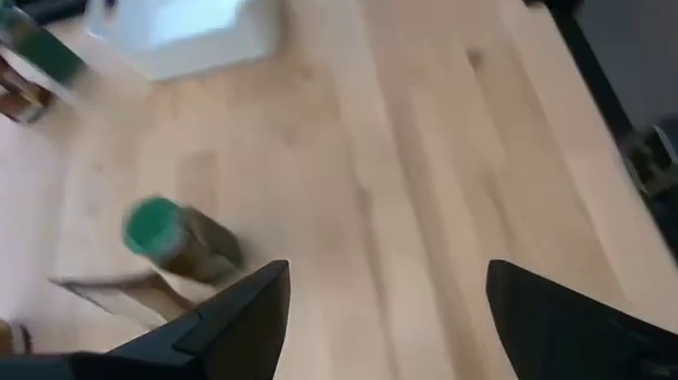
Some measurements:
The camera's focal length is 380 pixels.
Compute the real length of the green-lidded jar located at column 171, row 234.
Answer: 10.1 cm.
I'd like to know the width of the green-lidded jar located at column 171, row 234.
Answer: 5.0 cm.
